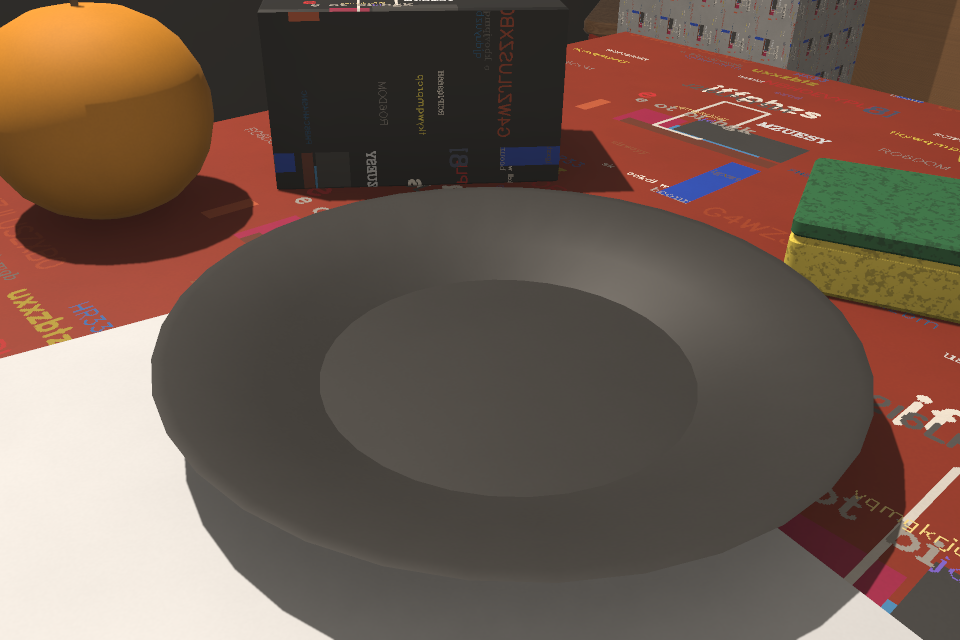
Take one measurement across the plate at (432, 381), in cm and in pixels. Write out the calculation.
Physical span ≈ 16.3 cm
Opposite edges: (152, 374), (873, 394)
Span in the image = sqrt((873 - 152)^2 + (394 - 374)^2) = 721 px
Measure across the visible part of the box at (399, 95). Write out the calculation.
Physical span ≈ 11.3 cm
Opposite edges: (266, 95), (563, 95)
Span in the image = 563 - 266 = 297 px
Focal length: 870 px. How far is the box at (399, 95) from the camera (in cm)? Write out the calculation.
Distance from the camera = focal length * physical span / span in the image = 870 * 11.3 / 297 = 33.1 cm
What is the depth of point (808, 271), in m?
0.273
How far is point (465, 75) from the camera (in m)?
0.328
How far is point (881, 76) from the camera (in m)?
1.990
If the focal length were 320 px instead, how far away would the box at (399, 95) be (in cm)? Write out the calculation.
Distance from the camera = focal length * physical span / span in the image = 320 * 11.3 / 297 = 12.2 cm
